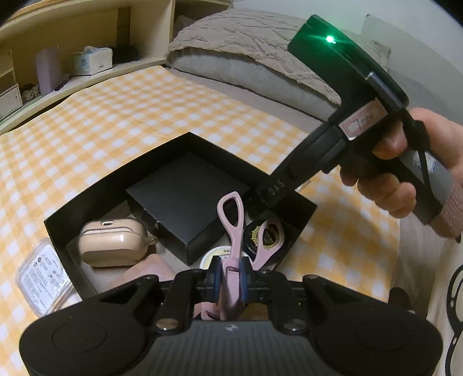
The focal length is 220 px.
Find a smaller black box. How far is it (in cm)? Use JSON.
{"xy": [174, 201], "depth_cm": 20.6}
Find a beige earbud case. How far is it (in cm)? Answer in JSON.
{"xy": [110, 242], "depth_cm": 17.5}
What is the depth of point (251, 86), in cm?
54.8
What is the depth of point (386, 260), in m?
0.235
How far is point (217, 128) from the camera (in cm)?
38.3
